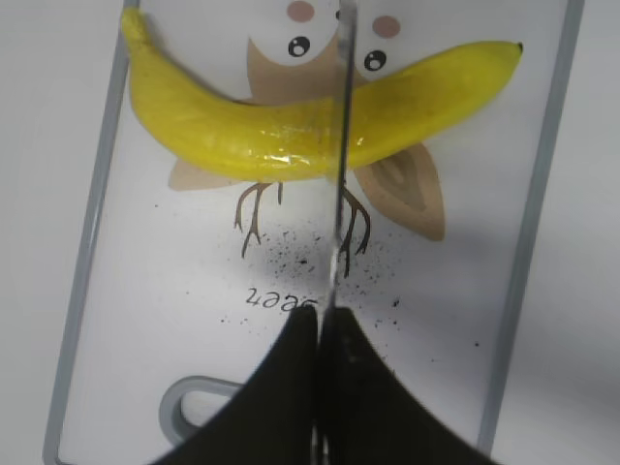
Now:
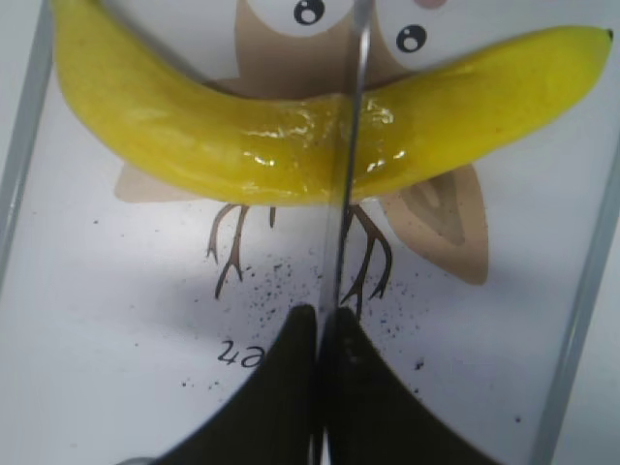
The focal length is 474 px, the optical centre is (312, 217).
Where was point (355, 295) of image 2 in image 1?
[344, 252]
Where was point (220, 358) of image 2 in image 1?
[247, 301]
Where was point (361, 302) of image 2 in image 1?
[349, 257]
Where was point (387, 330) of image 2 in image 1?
[370, 277]
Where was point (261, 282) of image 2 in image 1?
[274, 245]
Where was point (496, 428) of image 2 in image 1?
[459, 352]
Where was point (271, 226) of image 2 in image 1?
[279, 203]
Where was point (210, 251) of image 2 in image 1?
[237, 223]
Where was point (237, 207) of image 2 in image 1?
[254, 191]
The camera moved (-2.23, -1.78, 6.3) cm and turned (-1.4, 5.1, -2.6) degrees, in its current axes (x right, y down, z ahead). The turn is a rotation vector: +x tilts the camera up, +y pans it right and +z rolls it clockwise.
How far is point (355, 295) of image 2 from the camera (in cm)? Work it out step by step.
In image 1: (344, 252)
Lens distortion: small
Without the rotation = (344, 252) rotated by (1.4, -5.1, 2.6) degrees = (300, 241)
Parallax in x = 300 - 355 = -55 px
Pixels from centre = 300 - 312 = -12 px
Depth = (focal length × move right - pixels from centre × move ahead) / parallax = (474 × (-2.23) - (-12) × 6.3) / (-55) = (-1057.02 - (-75.6)) / (-55) = -981.42 / (-55) = 17.8 cm
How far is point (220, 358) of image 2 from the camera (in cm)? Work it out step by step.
In image 1: (247, 301)
Lens distortion: small
Without the rotation = (247, 301) rotated by (1.4, -5.1, 2.6) degrees = (200, 286)
Parallax in y = 286 - 358 = -72 px
Pixels from centre = 286 - 217 = 69 px
Depth = (focal length × move down - pixels from centre × move ahead) / parallax = (474 × (-1.78) - 69 × 6.3) / (-72) = (-843.72 - 434.7) / (-72) = -1278.42 / (-72) = 17.8 cm
